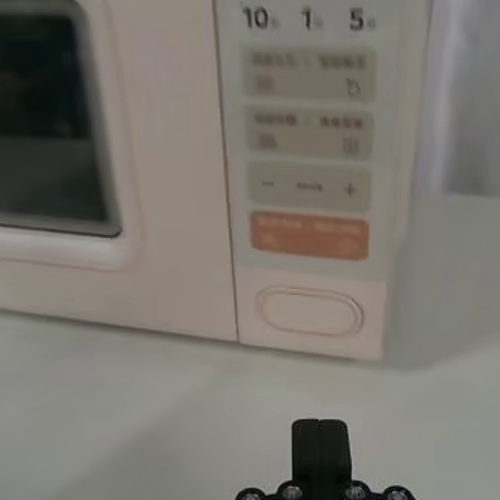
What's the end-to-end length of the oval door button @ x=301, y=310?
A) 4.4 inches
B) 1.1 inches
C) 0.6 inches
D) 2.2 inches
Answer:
D
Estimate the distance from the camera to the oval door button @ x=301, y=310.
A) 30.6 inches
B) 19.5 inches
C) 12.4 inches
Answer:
C
